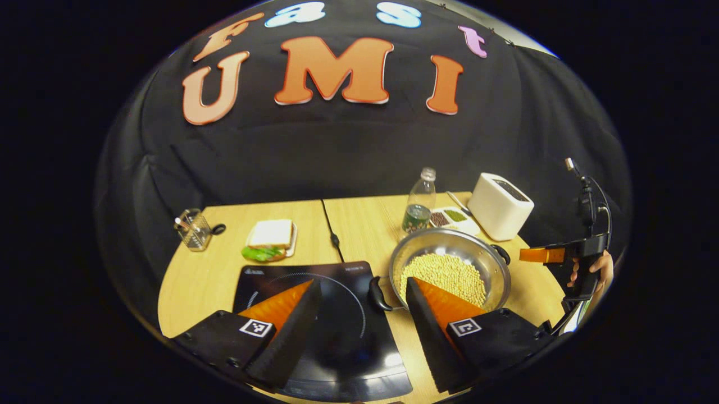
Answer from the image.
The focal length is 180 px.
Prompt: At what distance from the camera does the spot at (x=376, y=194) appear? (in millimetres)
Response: Around 674mm

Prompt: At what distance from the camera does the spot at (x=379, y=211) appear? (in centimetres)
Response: Around 58.1cm

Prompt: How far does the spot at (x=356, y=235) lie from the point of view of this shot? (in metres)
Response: Around 0.475m

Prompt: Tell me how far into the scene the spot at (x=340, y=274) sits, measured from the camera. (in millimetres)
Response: Around 317mm

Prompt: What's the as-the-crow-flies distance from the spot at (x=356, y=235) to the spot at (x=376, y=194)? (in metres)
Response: Around 0.249m

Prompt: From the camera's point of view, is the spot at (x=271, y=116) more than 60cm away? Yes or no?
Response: No

